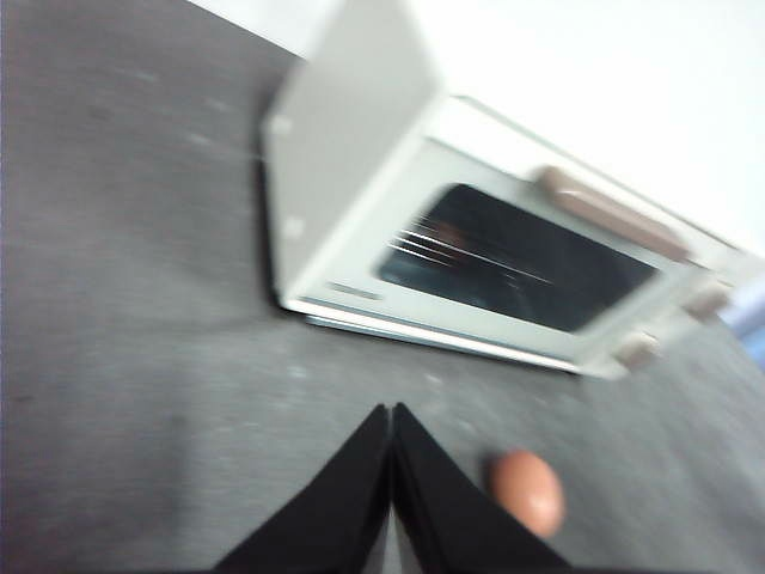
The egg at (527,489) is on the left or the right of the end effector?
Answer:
right
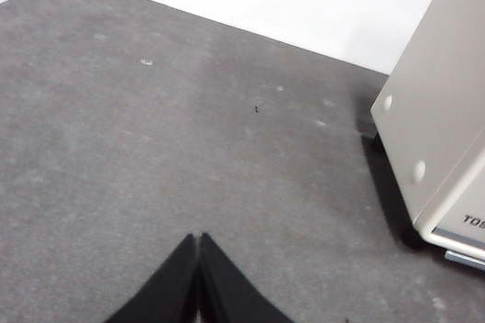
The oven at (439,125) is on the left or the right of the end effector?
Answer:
right
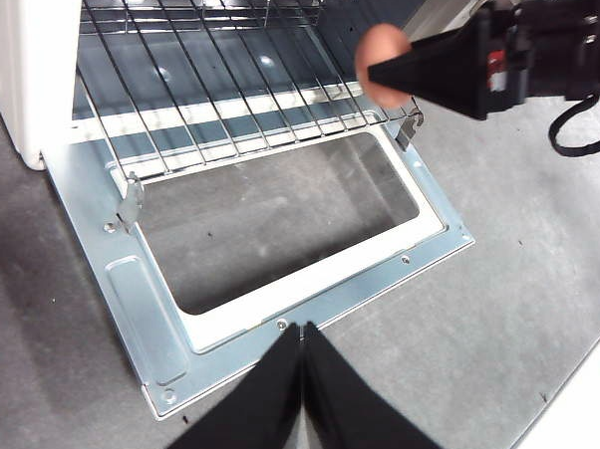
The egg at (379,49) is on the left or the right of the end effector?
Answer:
right
